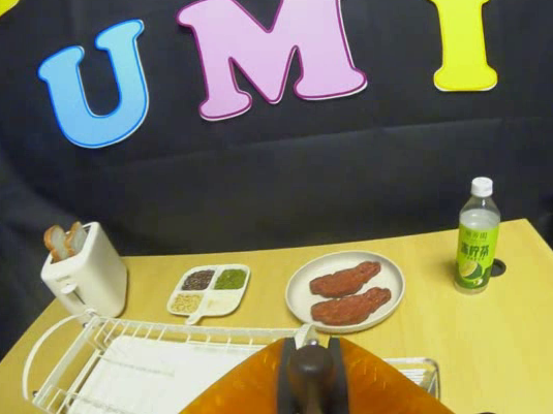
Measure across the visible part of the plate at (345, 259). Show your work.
Physical span: about 19.5 cm
Edge pixels: (285, 292), (403, 292)
Apparent span = 403 - 285 = 118 px
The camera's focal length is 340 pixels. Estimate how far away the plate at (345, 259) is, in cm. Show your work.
Distance = focal length * physical span / apparent span = 340 * 19.5 / 118 = 56.2 cm
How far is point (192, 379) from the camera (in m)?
0.41
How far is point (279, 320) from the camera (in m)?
0.52
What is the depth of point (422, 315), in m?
0.47
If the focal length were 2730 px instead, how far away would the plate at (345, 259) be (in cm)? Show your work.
Distance = focal length * physical span / apparent span = 2730 * 19.5 / 118 = 451.1 cm
